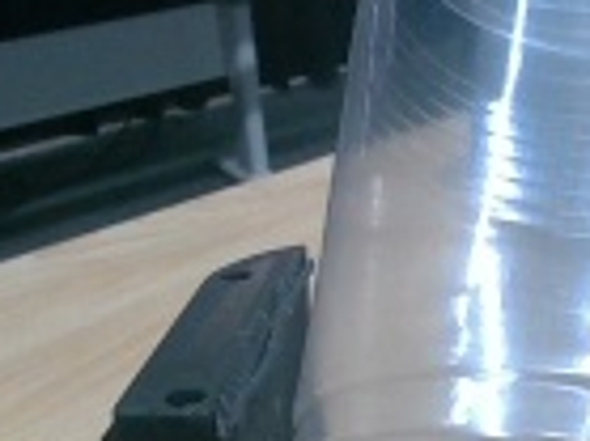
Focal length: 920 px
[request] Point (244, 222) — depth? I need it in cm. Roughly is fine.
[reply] Roughly 51 cm from the viewpoint.
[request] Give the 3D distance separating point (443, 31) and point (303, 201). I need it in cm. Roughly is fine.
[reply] I'd say 44 cm.
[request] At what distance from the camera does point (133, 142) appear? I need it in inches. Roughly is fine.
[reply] Maybe 93 in.
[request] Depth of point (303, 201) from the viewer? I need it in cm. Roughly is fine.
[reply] 53 cm, roughly.
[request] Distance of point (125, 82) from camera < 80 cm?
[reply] No
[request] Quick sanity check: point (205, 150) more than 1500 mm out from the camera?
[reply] Yes
